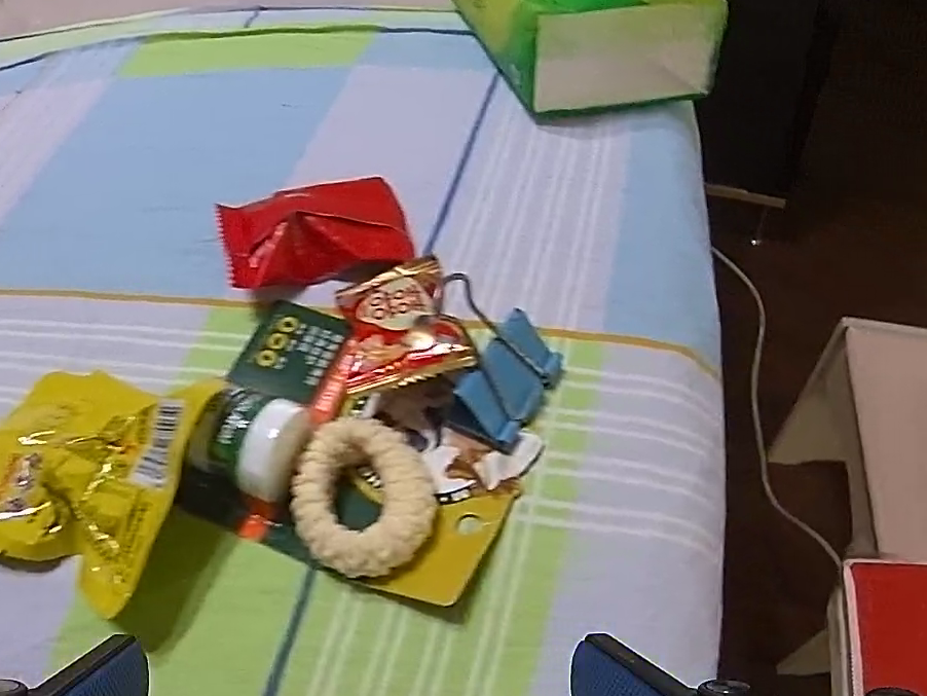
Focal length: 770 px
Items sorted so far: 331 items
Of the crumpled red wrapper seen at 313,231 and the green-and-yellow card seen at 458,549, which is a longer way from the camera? The crumpled red wrapper
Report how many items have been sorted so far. 331 items
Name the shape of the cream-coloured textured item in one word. ring
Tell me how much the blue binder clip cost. can't tell from the photo
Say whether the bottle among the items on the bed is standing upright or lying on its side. lying on its side
